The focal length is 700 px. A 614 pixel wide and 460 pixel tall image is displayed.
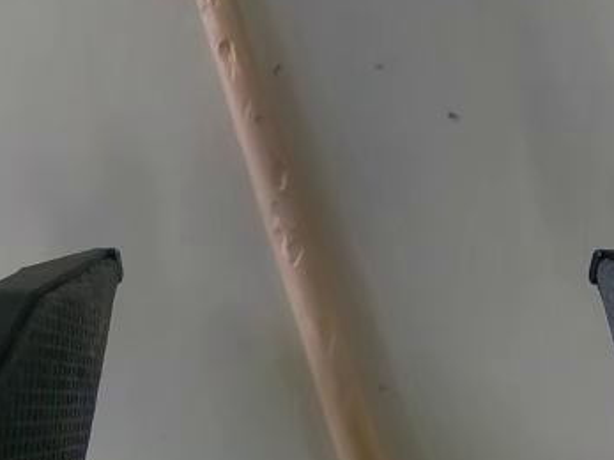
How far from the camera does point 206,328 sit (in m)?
0.12

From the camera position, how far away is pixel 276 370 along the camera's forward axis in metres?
0.12

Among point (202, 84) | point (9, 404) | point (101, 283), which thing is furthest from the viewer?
point (202, 84)

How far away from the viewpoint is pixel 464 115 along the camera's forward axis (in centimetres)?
13.7

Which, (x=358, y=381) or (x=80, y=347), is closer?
(x=80, y=347)

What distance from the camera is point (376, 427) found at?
0.411 feet

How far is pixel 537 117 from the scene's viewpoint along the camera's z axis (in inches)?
5.37

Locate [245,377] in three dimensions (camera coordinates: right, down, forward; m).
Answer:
(-0.010, 0.025, 0.118)

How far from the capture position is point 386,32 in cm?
13.5

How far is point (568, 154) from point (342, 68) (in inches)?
1.85

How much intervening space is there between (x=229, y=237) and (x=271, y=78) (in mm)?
31

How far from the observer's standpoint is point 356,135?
0.431ft

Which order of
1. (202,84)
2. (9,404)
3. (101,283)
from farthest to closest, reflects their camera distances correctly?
(202,84)
(101,283)
(9,404)

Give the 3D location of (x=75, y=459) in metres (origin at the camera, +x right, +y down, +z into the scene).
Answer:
(-0.028, 0.027, 0.083)

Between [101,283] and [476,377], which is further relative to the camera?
[476,377]

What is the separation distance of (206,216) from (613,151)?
0.264 ft

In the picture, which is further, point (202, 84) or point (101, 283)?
point (202, 84)

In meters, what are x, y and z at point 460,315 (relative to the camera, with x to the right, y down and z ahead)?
(0.028, 0.016, 0.128)

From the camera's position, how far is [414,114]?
0.442 ft

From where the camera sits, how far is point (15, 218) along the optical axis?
11.6 centimetres

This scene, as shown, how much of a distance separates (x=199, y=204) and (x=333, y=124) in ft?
0.10
